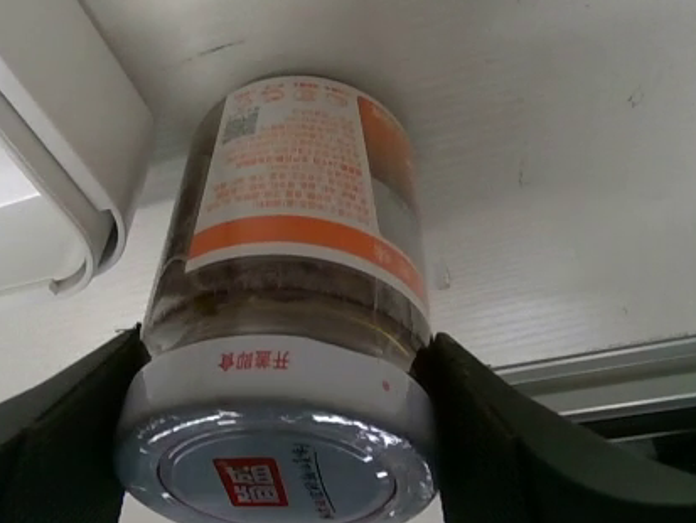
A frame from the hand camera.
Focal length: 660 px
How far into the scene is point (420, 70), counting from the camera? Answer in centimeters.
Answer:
16.5 cm
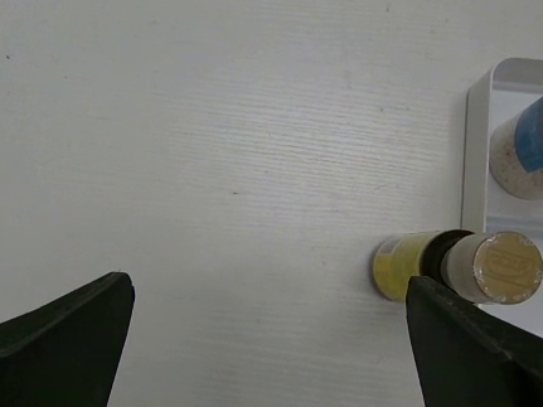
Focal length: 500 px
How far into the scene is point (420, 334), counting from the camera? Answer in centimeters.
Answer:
13.2 cm
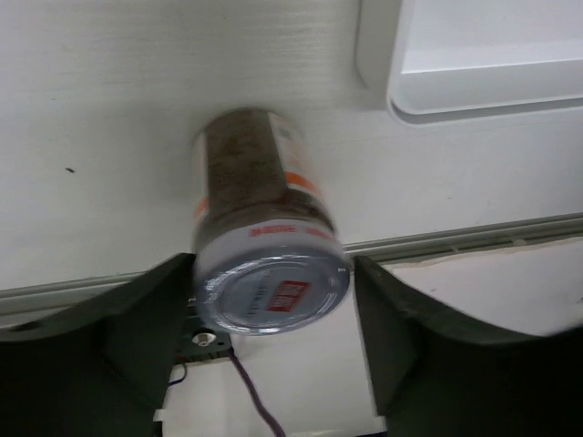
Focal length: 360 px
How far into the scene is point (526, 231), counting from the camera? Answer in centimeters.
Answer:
30.9 cm
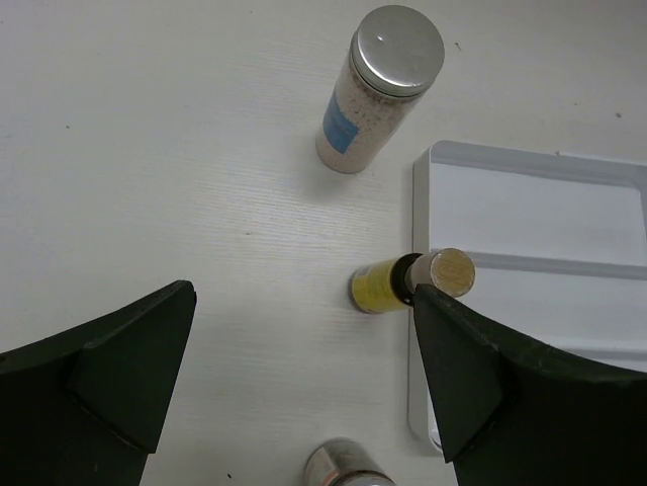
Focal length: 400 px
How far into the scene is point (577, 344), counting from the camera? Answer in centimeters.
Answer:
38.5 cm
